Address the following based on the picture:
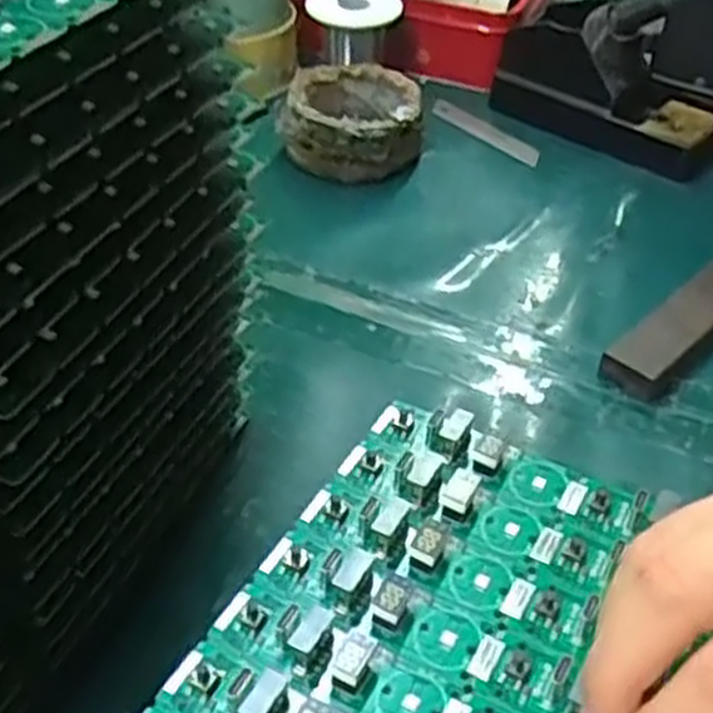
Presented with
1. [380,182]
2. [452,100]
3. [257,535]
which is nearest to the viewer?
[257,535]

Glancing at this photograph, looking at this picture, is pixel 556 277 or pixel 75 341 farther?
pixel 556 277

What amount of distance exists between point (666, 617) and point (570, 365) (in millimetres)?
283

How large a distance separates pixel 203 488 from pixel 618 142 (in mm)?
364

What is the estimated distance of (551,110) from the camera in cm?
63.9

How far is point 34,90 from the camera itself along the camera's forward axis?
0.27 m

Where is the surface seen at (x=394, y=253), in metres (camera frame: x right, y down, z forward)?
(0.022, -0.059, 0.555)

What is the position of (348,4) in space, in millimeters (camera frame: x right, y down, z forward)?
(-5, -233, 647)

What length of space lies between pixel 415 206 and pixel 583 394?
19.0cm

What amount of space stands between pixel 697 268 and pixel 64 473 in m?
0.36

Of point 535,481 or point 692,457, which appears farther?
point 692,457

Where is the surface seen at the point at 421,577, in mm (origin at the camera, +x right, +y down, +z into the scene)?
(19, 64, 277)

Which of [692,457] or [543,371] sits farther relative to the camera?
[543,371]

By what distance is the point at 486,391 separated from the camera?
1.534 feet

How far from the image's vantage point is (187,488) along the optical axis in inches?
16.07

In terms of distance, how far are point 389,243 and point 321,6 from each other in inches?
7.28

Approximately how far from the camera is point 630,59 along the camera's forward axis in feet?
2.04

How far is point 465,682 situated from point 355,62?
496mm

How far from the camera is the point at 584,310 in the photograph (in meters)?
0.51

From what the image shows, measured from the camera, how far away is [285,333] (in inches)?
19.44

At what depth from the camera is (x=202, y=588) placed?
384 mm

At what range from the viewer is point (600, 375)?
0.47 m

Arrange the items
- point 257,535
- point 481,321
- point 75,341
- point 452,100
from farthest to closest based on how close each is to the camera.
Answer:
1. point 452,100
2. point 481,321
3. point 257,535
4. point 75,341
